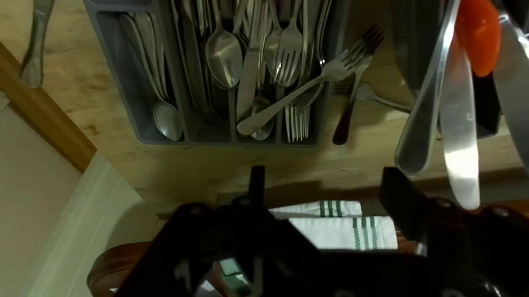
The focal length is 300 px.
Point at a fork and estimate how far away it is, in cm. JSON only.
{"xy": [340, 67], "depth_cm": 34.6}
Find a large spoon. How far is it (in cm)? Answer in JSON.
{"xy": [223, 45], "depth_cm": 32.7}
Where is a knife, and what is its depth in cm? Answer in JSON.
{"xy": [456, 104], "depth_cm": 19.7}
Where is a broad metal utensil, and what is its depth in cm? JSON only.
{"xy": [35, 40], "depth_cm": 36.4}
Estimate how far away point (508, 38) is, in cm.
19.4
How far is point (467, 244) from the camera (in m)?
0.090
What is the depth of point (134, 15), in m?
0.328
